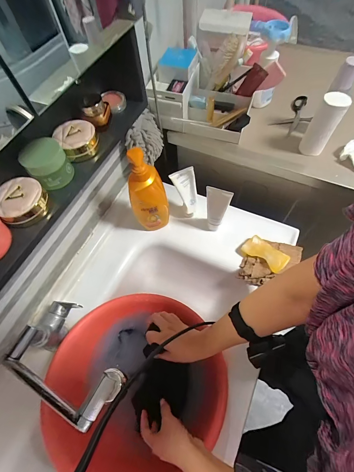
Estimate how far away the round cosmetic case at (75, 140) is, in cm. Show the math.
Opposite edges: (52, 137), (98, 137)
Actual size ≈ 7.9 cm
Apparent size = 98 - 52 = 46 px
Focal length ≈ 240 px
Depth = focal length · actual size / apparent size = 240 · 7.9 / 46 = 41.2 cm
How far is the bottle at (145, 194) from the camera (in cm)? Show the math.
Opposite edges: (134, 146), (156, 230)
Actual size ≈ 19.7 cm
Apparent size = √((156 - 134)² + (230 - 146)²) = 87 px
Depth = focal length · actual size / apparent size = 240 · 19.7 / 87 = 54.3 cm
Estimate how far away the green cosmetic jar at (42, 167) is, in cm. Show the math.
Opposite edges: (30, 142), (66, 185)
Actual size ≈ 8.7 cm
Apparent size = √((66 - 30)² + (185 - 142)²) = 56 px
Depth = focal length · actual size / apparent size = 240 · 8.7 / 56 = 37.3 cm
